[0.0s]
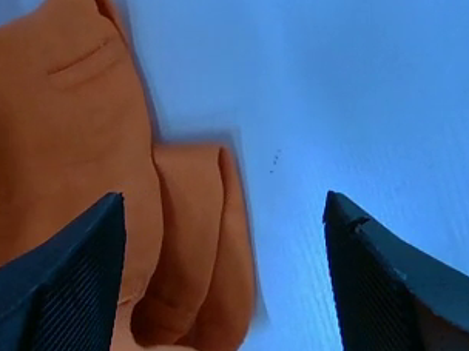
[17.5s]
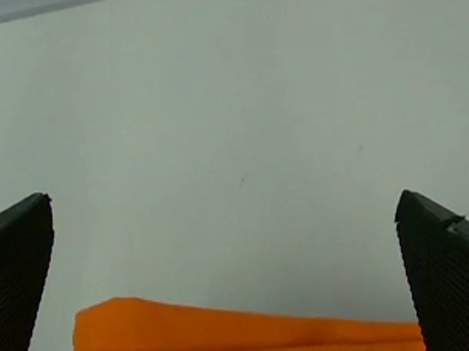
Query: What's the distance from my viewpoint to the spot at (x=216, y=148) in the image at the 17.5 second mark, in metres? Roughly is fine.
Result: 0.56 m
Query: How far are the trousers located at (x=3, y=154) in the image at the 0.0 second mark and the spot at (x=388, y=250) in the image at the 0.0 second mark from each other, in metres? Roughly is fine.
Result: 0.33 m
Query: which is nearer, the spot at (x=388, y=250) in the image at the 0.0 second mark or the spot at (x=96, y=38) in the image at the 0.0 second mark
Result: The spot at (x=388, y=250) in the image at the 0.0 second mark
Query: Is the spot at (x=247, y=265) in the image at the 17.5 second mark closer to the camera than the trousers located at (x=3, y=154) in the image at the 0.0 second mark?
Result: No
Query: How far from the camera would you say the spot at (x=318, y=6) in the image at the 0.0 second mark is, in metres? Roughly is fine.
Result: 0.30 m
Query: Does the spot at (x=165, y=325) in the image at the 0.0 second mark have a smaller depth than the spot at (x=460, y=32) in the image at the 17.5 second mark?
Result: Yes
